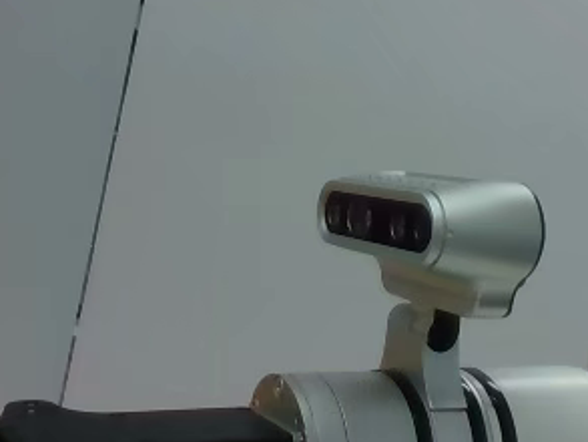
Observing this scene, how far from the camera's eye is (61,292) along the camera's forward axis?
89.1cm

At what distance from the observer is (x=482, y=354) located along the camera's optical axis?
84.6 centimetres

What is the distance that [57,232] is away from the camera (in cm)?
86.7

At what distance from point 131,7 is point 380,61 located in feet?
0.629

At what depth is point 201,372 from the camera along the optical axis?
0.894 meters

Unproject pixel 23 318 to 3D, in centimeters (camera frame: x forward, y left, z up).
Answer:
(84.6, 18.9, -6.8)

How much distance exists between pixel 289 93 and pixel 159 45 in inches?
4.32

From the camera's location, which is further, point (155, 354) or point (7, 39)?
point (155, 354)

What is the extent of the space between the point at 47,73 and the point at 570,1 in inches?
14.15

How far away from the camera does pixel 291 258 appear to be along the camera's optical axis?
0.883 meters

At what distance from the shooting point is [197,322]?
89.8cm

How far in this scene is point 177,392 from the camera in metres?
0.897

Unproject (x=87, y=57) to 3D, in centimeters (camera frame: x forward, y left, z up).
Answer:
(86.0, 14.7, 11.7)

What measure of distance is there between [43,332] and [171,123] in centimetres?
18.2

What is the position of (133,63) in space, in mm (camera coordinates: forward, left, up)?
(922, 122, 120)

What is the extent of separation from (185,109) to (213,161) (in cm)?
4.6

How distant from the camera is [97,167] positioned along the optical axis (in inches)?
35.64

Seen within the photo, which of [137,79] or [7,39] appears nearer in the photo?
[7,39]

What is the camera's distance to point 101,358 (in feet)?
2.997

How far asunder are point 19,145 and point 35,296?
0.389 ft
